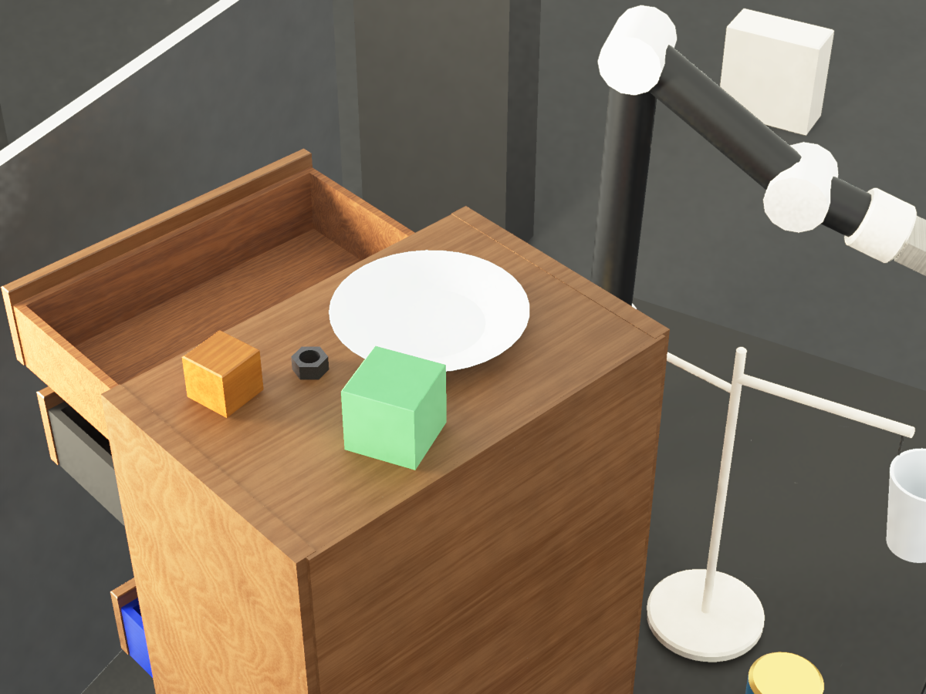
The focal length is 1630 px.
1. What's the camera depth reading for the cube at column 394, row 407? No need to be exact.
Roughly 1.2 meters.
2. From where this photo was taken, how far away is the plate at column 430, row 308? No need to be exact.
Roughly 1.4 meters.
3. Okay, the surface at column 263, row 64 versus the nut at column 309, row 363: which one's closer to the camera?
The nut at column 309, row 363.
